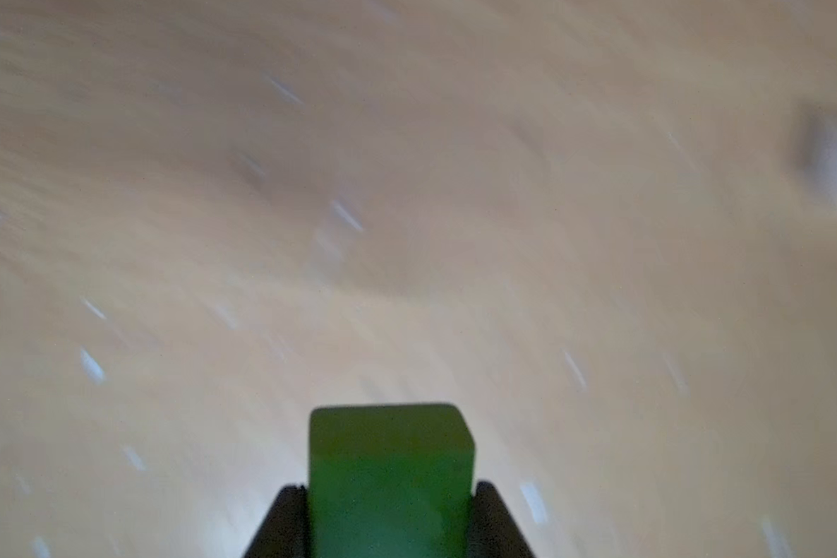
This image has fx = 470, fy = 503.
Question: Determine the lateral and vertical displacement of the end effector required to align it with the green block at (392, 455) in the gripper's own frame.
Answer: About 0.2 centimeters right and 2.2 centimeters up.

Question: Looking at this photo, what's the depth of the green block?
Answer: Maybe 7.9 centimeters.

